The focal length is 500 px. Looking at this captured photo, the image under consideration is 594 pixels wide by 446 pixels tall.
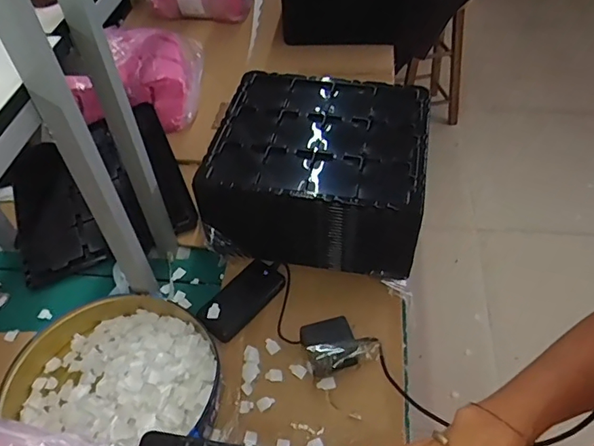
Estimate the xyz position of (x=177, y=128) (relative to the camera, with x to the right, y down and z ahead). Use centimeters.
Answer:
(-28.6, -22.6, 120.0)

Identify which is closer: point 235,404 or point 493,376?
point 235,404

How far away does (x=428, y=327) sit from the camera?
5.325 ft

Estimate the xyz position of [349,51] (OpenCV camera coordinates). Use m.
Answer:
(0.145, -0.470, 1.386)

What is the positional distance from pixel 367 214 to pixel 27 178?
772mm

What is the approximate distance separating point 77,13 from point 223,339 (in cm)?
51.6

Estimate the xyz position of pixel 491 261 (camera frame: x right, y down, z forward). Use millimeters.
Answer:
(681, 134, 1777)

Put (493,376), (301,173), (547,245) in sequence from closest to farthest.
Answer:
(301,173) < (493,376) < (547,245)

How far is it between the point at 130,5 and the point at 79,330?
45.98 inches

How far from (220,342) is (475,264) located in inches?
47.49

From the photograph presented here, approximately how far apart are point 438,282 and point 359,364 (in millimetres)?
1019

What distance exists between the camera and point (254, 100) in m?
1.003

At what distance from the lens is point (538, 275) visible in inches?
68.77

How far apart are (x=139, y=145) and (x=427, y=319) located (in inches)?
45.77

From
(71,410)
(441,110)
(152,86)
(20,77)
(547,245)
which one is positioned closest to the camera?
(20,77)

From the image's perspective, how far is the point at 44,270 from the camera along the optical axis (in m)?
0.951

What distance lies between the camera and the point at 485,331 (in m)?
1.616

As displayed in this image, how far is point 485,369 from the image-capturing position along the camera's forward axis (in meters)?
1.557

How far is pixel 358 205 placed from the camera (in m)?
0.790

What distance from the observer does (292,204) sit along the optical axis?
2.689ft

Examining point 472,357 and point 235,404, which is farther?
point 472,357

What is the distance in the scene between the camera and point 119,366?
2.552ft

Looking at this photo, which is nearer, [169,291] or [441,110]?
[169,291]
